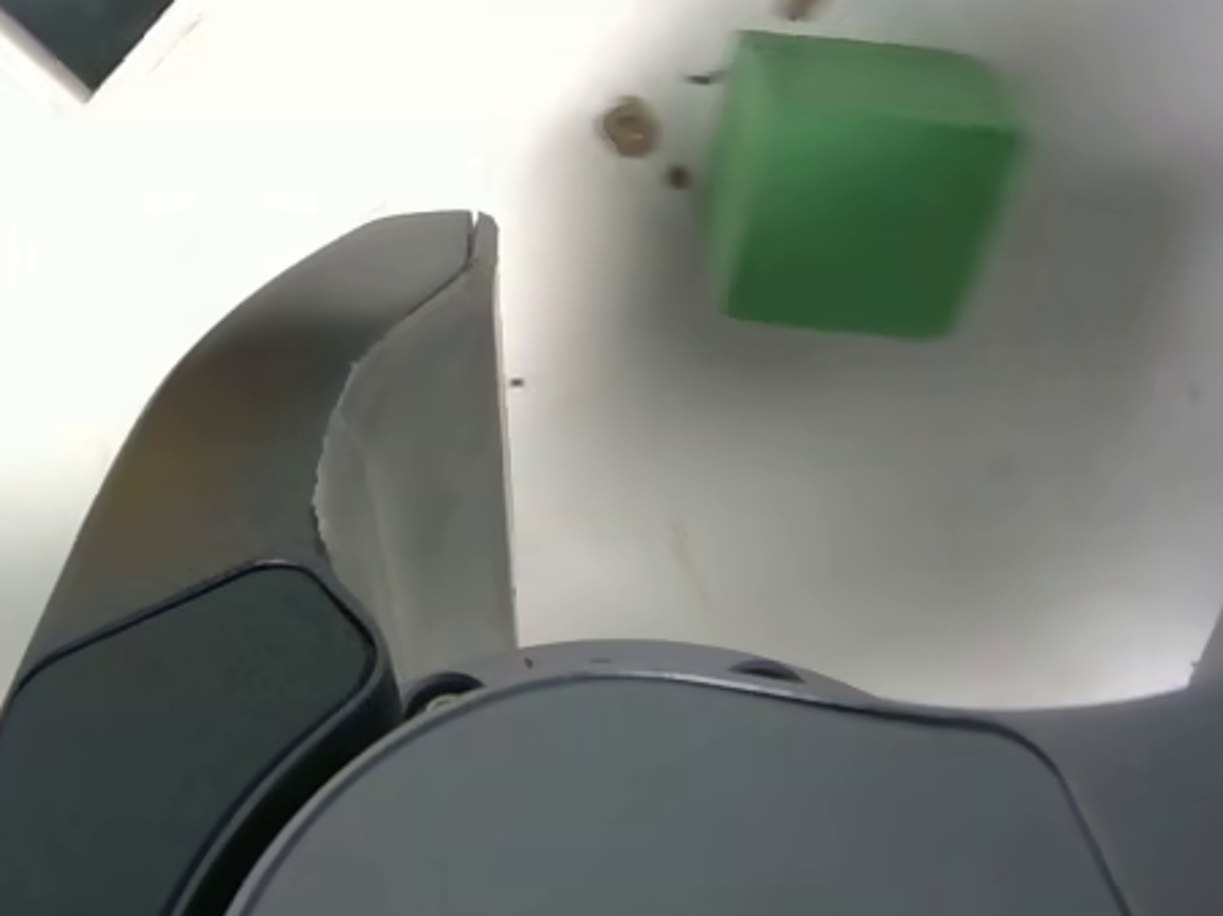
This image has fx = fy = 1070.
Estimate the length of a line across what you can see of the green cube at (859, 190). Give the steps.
Actual span ≈ 5.3 cm
Opposite edges: (839, 334), (880, 43)
Span in the image = sqrt((880 - 839)^2 + (334 - 43)^2) = 294 px
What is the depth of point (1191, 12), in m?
0.187
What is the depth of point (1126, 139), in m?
0.200
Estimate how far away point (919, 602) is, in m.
0.266
